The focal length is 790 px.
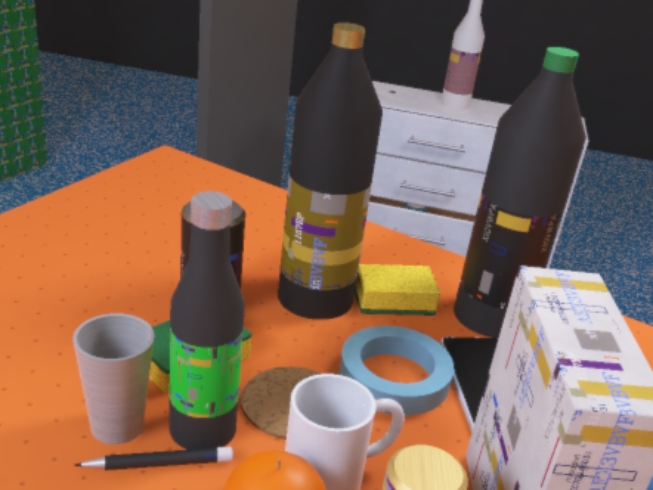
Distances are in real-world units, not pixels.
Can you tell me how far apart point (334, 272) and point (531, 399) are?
333 mm

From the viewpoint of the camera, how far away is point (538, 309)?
0.560m

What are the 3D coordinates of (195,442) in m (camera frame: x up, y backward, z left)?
(-0.170, -0.672, 0.113)

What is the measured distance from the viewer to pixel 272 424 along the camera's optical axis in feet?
2.338

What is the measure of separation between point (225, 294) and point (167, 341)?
17.3 cm

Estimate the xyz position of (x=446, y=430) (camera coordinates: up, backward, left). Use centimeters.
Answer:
(-17.5, -73.8, -11.4)

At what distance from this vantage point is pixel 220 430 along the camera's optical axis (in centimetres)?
67.3

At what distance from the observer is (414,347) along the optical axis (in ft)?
2.685

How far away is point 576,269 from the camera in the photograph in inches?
107.51

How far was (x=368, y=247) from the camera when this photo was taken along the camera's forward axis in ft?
3.368

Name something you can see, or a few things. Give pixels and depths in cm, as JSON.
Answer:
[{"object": "marker", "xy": [160, 459], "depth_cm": 65.1}, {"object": "bottle", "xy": [522, 192], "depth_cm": 79.3}, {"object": "sponge", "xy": [396, 290], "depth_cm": 88.1}]

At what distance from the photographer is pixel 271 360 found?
0.799 meters

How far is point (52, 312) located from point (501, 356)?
47.5 centimetres

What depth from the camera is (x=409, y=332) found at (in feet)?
2.717

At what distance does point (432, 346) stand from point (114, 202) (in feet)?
1.607
